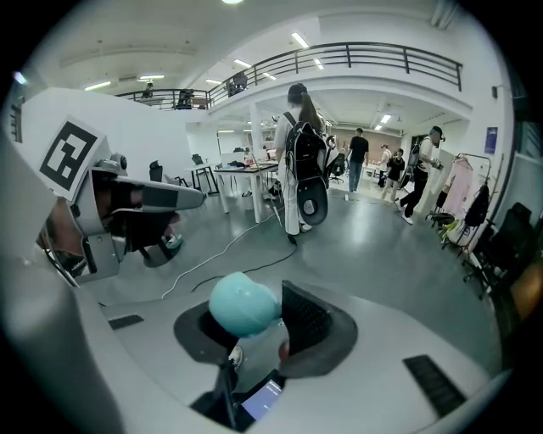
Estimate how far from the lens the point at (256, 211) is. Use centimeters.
173.7 cm
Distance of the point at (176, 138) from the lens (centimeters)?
288.1 cm
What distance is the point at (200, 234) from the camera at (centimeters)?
167.4 cm
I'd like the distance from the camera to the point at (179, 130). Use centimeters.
287.9 cm
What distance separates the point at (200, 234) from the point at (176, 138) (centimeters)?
329.0 cm
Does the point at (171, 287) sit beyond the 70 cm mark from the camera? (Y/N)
Y
